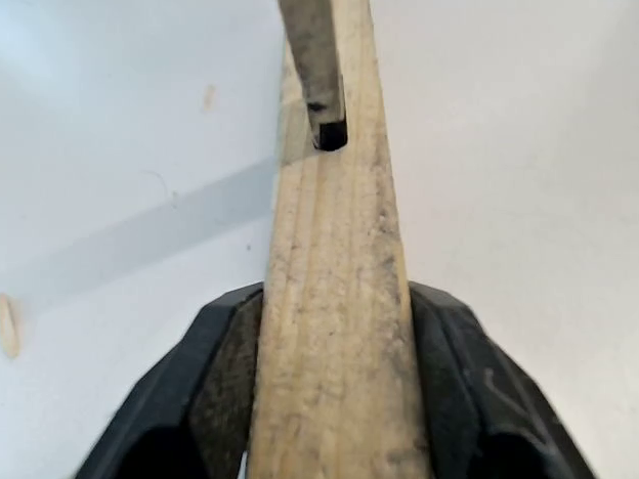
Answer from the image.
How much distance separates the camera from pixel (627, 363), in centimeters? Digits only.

8.4

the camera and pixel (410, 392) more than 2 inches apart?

Yes

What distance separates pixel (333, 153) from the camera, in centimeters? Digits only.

9.9

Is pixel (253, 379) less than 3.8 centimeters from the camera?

No

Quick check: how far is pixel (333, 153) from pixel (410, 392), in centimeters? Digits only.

7.1

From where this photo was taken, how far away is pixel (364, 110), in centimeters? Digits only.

10.4

